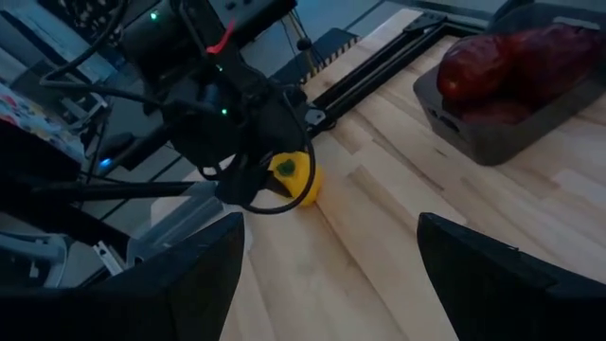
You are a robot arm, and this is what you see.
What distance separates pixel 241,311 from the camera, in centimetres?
Looks like 43.3 cm.

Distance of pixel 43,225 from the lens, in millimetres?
About 462 mm from the camera.

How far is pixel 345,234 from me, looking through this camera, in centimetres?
42.6 cm or so.

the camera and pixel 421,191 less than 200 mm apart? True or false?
False

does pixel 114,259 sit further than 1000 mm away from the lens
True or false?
False

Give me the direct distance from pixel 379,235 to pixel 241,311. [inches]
The distance is about 8.7 in.

